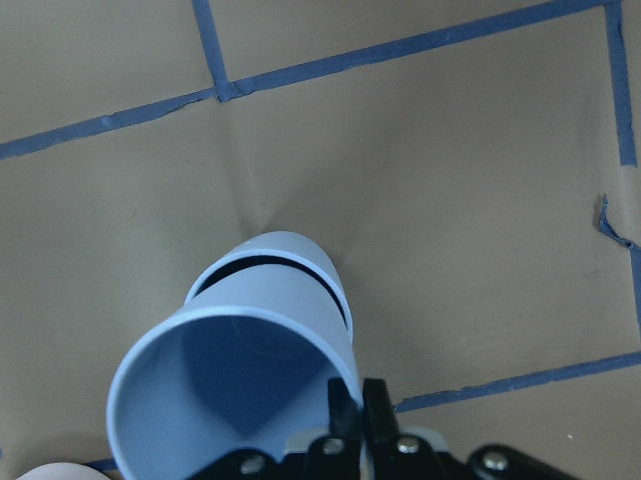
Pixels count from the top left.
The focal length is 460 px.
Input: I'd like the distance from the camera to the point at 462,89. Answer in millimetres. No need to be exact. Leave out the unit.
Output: 285
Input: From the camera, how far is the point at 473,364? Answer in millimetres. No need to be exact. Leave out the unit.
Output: 323
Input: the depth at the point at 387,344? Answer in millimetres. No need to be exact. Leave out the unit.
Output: 322
